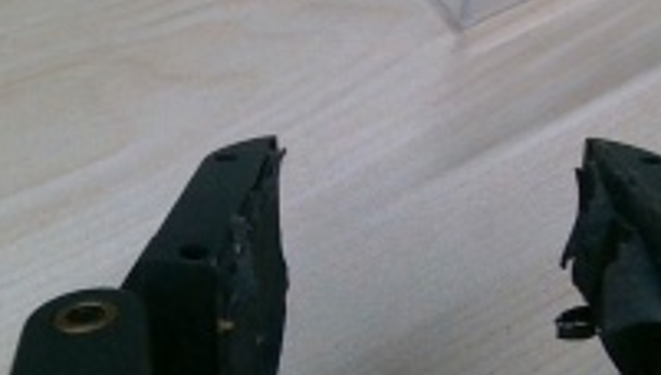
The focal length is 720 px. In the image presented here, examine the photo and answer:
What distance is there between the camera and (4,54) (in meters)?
0.185

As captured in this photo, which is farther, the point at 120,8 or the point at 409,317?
the point at 120,8

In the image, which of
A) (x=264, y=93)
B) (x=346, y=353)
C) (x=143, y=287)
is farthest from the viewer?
(x=264, y=93)

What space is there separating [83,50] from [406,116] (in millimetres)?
84

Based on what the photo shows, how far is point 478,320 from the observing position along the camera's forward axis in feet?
0.482

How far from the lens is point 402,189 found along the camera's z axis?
16.2 cm

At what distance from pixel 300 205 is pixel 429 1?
0.067m

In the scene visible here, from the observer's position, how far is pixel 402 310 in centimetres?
14.9

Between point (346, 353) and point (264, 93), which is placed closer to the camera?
point (346, 353)

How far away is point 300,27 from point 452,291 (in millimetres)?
79

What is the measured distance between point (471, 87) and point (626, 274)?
0.094 metres

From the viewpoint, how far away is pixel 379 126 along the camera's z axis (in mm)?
169

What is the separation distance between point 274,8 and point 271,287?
110 mm

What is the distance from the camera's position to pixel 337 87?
0.175m

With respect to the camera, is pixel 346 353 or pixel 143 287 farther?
pixel 346 353

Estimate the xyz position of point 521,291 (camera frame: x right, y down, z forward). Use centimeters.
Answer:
(4.0, 2.2, 14.9)

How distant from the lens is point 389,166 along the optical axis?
0.164 meters

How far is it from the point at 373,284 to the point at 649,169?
0.238 ft

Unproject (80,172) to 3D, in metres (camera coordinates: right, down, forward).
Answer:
(-0.057, -0.004, 0.168)

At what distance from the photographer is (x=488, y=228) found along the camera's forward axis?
0.156 meters

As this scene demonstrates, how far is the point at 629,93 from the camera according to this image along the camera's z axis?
17.0 centimetres

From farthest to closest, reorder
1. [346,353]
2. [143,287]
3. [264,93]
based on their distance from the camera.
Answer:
[264,93] → [346,353] → [143,287]

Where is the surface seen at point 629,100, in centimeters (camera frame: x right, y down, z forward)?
(7.3, -2.1, 16.9)
